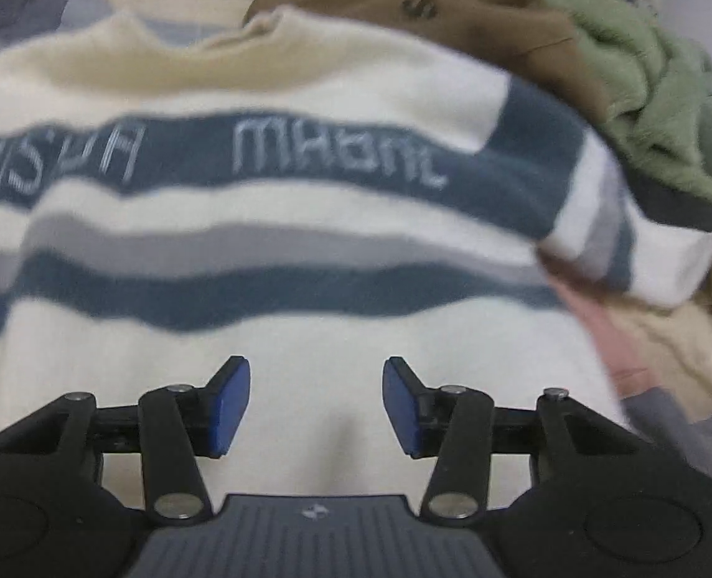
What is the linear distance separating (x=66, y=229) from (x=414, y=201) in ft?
0.677

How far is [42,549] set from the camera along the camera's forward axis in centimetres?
4.4

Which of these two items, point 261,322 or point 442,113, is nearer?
point 261,322

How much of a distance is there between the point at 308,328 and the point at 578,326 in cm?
18.5

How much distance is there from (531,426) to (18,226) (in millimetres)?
257

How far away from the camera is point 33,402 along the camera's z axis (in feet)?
0.492

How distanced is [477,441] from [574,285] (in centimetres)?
33.0

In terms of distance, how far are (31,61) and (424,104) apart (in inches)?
14.53

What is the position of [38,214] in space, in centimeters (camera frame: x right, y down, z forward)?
(-16.8, -3.7, 20.5)

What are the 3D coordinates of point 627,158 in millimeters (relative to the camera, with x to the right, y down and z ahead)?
(398, -180, 581)

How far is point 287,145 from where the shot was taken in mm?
301

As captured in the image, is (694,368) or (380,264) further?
(694,368)

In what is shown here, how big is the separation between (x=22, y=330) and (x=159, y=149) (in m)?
0.158

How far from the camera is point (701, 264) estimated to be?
16.66 inches

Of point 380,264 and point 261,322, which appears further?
point 380,264

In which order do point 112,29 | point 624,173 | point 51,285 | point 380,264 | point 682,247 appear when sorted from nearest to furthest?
point 51,285, point 380,264, point 112,29, point 682,247, point 624,173

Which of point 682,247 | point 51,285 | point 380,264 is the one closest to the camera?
point 51,285

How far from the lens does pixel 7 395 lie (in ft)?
0.485

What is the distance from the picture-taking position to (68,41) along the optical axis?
315 millimetres

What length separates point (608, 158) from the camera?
0.411 meters

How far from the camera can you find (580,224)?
1.190 ft

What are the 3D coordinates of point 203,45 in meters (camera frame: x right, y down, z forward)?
(-0.130, -0.211, 0.352)

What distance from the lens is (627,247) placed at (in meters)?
0.391
